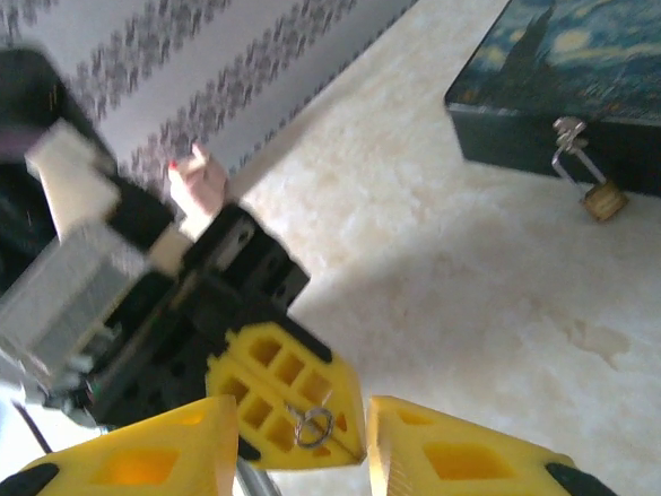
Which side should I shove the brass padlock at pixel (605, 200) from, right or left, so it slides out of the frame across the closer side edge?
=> left
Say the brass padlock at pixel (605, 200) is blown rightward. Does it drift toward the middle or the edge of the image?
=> the edge
